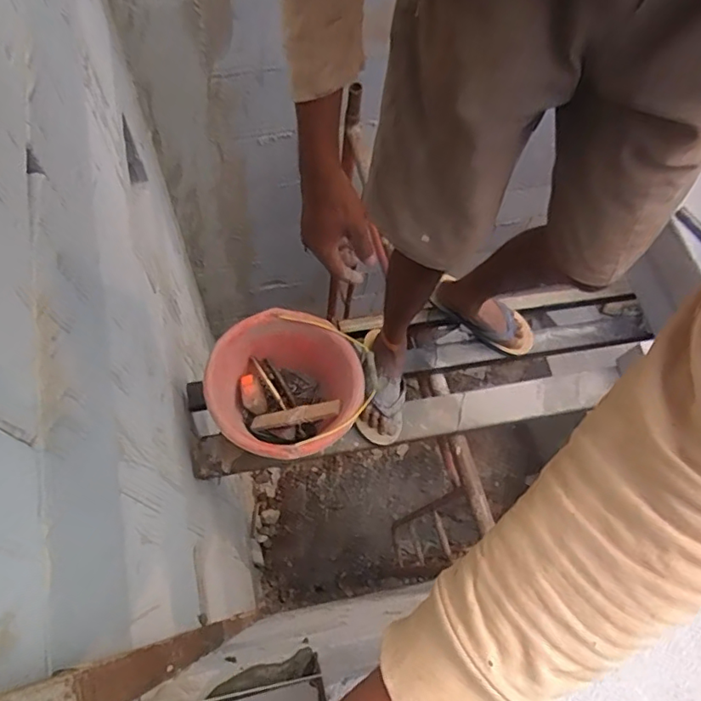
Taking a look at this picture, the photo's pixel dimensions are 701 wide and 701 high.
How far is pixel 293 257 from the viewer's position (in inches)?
96.89

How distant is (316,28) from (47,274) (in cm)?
33.2

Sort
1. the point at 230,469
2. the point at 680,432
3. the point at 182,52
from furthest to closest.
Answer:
the point at 182,52, the point at 230,469, the point at 680,432

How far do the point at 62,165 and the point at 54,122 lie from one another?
0.156ft

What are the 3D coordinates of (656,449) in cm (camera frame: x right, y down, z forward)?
(12.2, 4.2, 22.8)

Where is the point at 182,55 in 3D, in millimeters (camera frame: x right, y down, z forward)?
(-435, -736, 1433)

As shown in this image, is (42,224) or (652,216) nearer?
(42,224)

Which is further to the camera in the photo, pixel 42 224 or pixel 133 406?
pixel 133 406

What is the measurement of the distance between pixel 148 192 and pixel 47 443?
110.1 centimetres

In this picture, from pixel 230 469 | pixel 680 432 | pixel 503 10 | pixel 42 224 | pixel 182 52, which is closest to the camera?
pixel 680 432

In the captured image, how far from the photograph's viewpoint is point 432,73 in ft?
2.125

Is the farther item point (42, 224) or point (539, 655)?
point (42, 224)

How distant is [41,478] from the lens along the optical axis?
1.289 feet

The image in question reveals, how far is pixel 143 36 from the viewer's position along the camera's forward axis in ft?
4.502

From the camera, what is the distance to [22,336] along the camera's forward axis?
16.21 inches

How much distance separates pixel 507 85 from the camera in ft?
2.085

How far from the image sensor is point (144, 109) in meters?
1.518

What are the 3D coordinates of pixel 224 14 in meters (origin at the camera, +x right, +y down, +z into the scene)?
(-0.306, -0.783, 1.353)

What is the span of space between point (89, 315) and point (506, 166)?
52.8 cm

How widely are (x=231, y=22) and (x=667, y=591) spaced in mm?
1508

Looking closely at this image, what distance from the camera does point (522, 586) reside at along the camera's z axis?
23.8 centimetres

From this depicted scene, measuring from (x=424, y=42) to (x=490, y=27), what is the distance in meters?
0.077

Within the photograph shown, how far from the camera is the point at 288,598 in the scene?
2678 mm
